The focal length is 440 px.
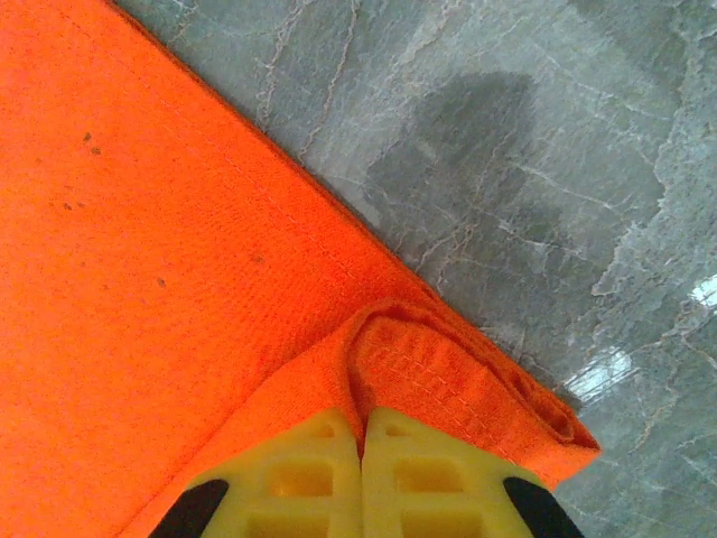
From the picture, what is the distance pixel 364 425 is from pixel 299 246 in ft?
0.197

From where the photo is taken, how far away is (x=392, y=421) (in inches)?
3.28

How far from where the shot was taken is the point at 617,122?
100 mm

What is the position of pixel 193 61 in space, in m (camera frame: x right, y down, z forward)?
(-0.046, -0.055, 0.118)

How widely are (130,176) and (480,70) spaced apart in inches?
4.16

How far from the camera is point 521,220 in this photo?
0.365 ft

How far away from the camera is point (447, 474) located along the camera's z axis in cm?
7.1

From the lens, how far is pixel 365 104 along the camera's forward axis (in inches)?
4.39

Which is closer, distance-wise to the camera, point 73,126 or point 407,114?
point 407,114

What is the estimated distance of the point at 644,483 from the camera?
0.411 feet

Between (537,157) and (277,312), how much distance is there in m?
0.086

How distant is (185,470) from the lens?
168 mm

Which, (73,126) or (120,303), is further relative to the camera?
(120,303)

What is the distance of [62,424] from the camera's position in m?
0.182

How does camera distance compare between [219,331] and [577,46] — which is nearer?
[577,46]

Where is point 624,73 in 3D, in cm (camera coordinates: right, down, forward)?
(5.9, -4.3, 9.7)

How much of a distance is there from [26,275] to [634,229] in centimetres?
19.8

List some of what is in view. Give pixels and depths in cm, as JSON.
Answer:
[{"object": "orange-red t-shirt", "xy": [169, 248], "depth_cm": 13.9}]
